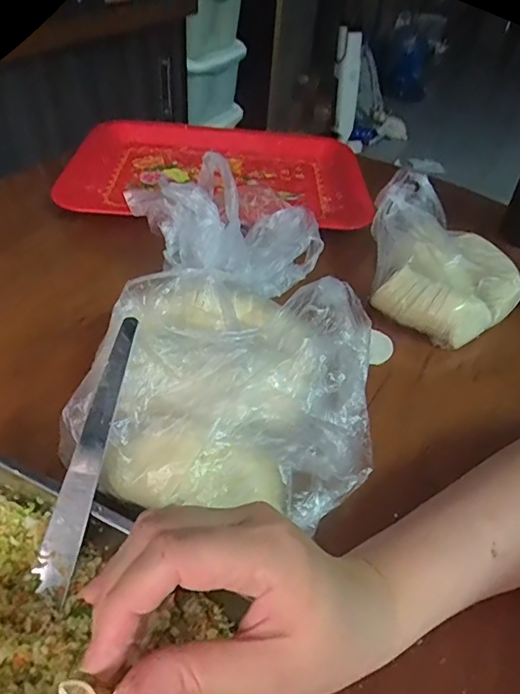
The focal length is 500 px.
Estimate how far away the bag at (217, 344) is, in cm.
34.5
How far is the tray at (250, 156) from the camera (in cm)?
64.7
